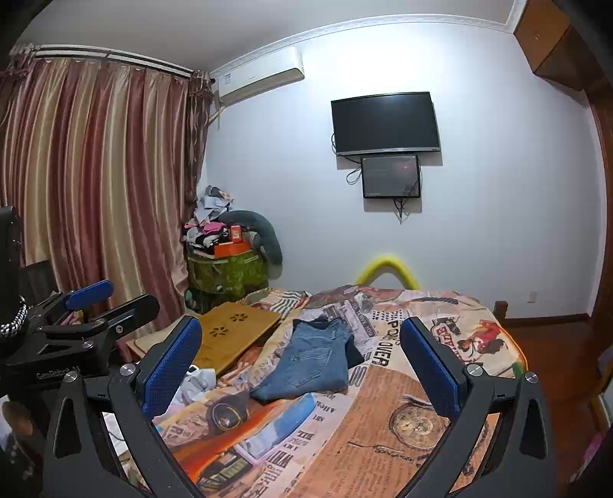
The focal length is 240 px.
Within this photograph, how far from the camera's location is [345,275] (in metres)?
1.801

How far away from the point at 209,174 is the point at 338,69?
154.7 centimetres

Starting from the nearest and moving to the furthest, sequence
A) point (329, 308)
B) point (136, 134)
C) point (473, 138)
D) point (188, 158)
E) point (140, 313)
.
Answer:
point (140, 313)
point (329, 308)
point (473, 138)
point (136, 134)
point (188, 158)

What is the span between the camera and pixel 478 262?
4.396 ft

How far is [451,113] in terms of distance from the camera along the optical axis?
3.888 ft

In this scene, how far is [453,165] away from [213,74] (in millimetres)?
2355

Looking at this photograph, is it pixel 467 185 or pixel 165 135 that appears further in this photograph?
pixel 165 135

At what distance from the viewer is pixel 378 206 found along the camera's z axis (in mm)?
1585

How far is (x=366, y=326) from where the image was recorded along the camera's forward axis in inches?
32.08

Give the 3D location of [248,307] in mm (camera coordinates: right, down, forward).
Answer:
(-248, 256, 1105)

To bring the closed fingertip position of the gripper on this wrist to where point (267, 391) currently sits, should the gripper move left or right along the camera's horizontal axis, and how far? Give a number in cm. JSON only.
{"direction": "left", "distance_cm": 7.9}

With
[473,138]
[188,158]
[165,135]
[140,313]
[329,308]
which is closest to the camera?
[140,313]

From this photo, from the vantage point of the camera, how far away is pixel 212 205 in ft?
6.453

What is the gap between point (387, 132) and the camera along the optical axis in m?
1.368

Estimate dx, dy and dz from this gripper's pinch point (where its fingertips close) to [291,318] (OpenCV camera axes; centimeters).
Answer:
(-3.4, 22.2, 80.9)

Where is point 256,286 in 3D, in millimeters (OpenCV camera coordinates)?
(-353, 268, 1926)

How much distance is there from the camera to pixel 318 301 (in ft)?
3.243

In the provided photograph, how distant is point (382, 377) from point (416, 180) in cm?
130.1

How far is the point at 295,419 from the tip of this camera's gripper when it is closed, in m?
0.354

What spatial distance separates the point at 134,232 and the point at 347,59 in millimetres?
2089

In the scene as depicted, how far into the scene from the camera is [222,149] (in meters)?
2.035

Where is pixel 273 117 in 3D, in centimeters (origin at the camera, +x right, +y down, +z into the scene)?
(-22.2, -114.5, 175.5)

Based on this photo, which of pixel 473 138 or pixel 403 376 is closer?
pixel 403 376

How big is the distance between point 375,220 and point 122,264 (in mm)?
1823

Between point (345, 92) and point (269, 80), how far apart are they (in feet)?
2.165

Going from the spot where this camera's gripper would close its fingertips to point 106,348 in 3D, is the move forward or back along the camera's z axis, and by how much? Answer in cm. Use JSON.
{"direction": "back", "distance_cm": 4.4}

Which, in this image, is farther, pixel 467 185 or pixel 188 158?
pixel 188 158
